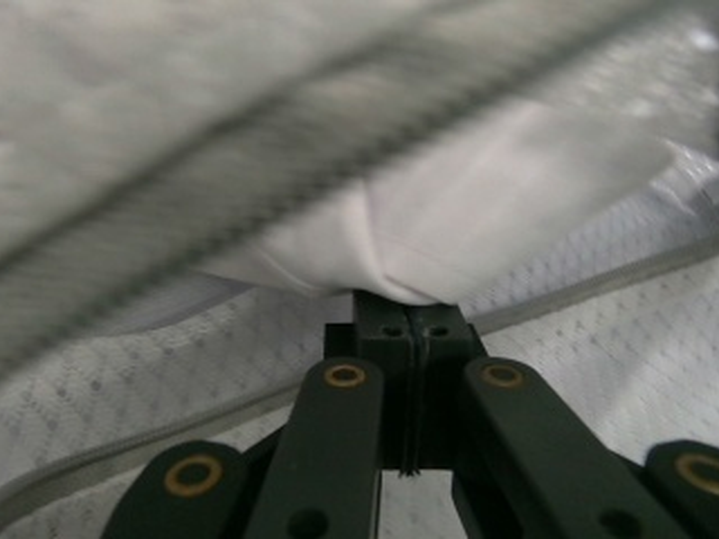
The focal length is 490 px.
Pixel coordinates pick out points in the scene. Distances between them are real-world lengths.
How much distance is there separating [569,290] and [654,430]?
45mm

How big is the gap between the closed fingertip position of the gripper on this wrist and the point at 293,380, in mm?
35

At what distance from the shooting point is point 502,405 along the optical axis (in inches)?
2.46

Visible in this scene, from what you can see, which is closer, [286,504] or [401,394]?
[286,504]

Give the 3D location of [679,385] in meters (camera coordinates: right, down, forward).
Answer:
(0.092, 0.033, 0.142)

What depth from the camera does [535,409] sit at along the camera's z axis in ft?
0.203

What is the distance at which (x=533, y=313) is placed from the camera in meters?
0.151

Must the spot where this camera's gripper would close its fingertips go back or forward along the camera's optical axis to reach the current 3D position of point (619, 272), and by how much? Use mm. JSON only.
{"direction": "forward", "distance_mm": 48}

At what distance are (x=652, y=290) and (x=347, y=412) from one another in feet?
0.451

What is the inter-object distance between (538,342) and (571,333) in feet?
0.041

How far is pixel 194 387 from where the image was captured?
0.130m

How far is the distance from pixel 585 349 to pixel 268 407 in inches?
3.70

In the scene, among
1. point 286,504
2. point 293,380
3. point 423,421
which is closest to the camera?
point 286,504

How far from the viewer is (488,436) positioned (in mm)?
60

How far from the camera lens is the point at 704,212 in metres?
0.186

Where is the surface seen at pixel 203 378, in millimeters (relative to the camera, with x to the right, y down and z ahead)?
(-41, 29, 127)

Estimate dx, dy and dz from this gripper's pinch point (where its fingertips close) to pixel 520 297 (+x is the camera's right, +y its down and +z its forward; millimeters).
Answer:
(44, 1, 39)

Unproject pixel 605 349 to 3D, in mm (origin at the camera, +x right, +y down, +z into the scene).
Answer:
(73, 24, 147)

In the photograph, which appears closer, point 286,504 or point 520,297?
point 286,504

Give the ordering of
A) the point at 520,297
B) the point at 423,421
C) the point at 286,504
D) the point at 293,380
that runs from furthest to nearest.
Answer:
the point at 520,297 → the point at 293,380 → the point at 423,421 → the point at 286,504

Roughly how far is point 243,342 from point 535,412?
0.084 meters

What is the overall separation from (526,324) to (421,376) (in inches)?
3.21

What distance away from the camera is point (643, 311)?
6.10 inches

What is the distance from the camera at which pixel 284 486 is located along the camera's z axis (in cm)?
5.0

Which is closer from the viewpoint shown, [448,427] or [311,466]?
[311,466]

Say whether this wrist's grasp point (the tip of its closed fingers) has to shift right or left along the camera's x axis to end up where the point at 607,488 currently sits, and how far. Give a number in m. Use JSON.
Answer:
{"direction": "right", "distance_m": 0.019}

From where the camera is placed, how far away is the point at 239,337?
0.128 m
